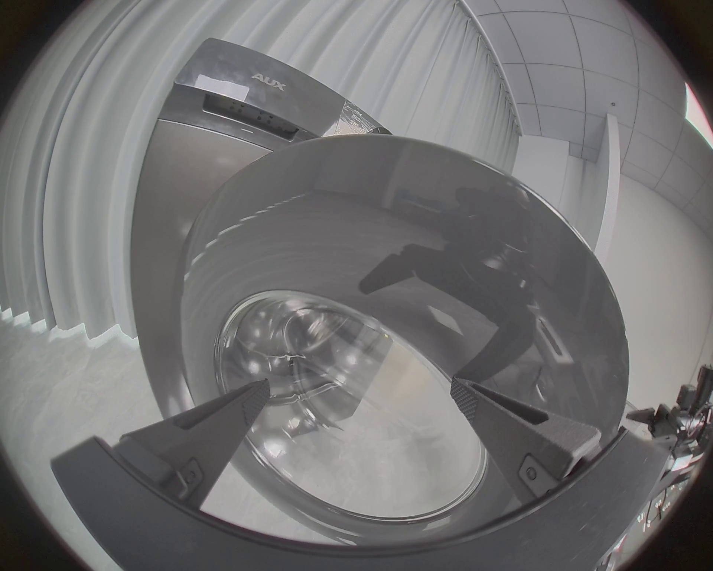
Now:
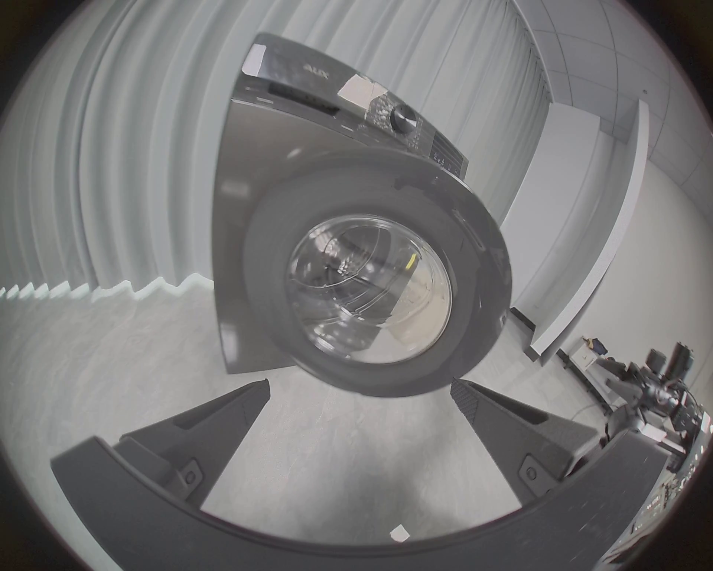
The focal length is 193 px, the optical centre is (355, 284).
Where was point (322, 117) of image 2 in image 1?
[275, 140]
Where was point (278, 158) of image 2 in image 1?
[212, 195]
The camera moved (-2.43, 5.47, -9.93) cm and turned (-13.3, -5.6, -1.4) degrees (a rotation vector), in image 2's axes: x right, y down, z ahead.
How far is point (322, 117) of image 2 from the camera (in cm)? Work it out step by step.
Match in image 1: (275, 140)
Lens distortion: too large to triangulate
Estimated depth: about 25.3 cm
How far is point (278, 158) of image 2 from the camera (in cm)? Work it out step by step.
Match in image 1: (212, 195)
Lens distortion: too large to triangulate
Estimated depth: about 26.9 cm
